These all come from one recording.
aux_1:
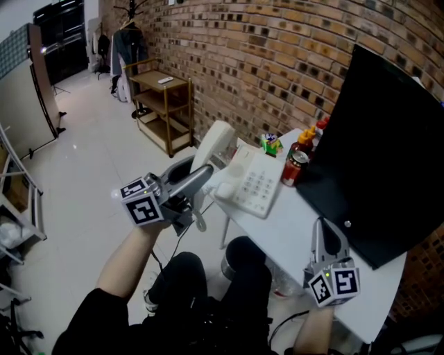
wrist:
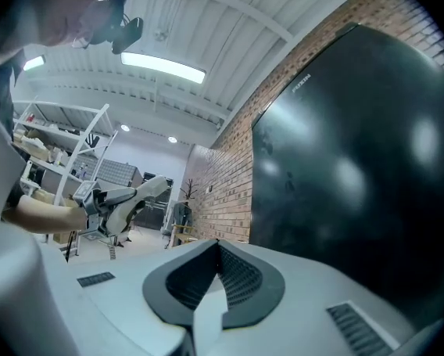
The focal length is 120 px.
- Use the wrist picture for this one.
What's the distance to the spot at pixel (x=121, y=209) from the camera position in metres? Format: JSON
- {"estimate_m": 0.24}
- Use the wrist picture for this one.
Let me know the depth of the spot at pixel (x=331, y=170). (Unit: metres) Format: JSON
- {"estimate_m": 0.12}
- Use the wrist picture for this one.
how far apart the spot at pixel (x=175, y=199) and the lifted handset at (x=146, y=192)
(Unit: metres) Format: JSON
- {"estimate_m": 4.96}
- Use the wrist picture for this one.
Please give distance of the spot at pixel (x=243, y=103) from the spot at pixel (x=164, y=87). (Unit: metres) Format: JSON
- {"estimate_m": 1.42}
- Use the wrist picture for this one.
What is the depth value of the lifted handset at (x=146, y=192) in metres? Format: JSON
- {"estimate_m": 0.29}
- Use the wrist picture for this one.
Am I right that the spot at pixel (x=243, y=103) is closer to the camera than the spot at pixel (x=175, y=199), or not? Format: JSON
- {"estimate": true}
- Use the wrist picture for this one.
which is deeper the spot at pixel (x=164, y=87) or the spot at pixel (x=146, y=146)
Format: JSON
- {"estimate": "spot at pixel (x=146, y=146)"}
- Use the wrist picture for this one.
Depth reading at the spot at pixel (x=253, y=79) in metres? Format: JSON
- {"estimate_m": 1.49}
